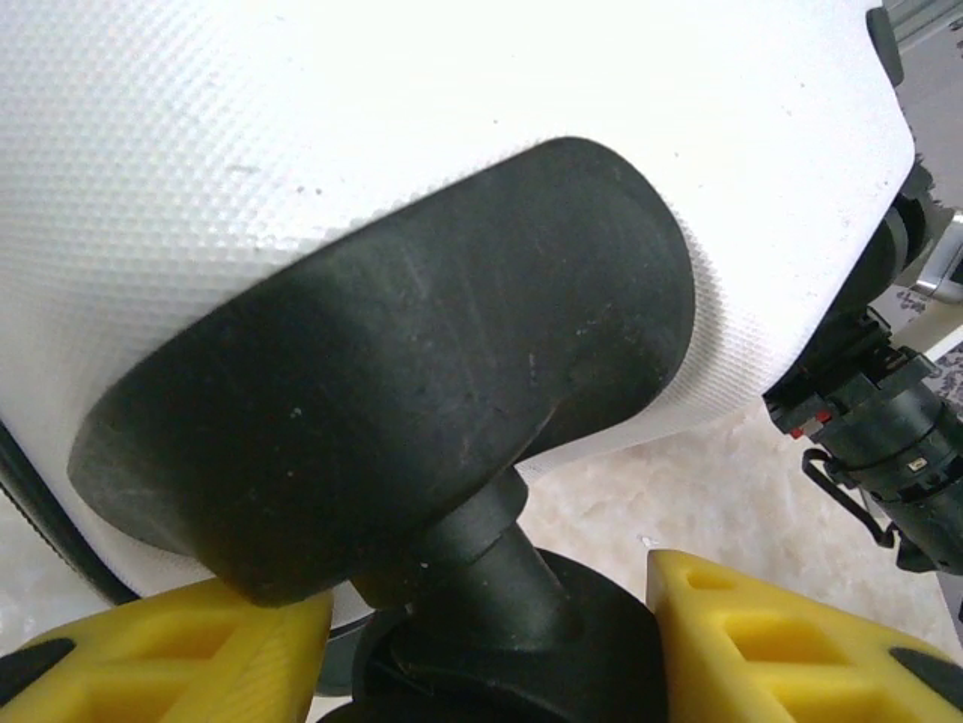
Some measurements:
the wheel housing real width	32 millimeters
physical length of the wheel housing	84 millimeters
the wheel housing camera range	62 millimeters
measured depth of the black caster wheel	75 millimeters
